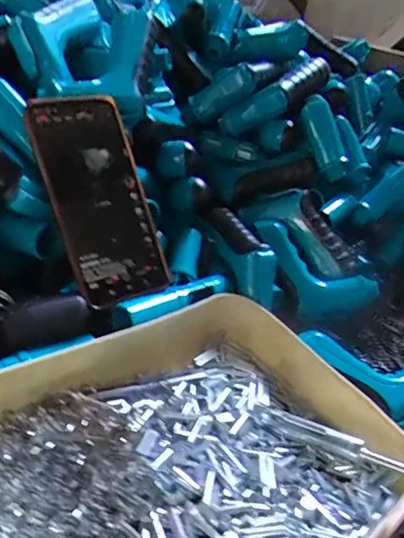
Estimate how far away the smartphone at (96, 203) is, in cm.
38.6
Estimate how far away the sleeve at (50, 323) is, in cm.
35.9
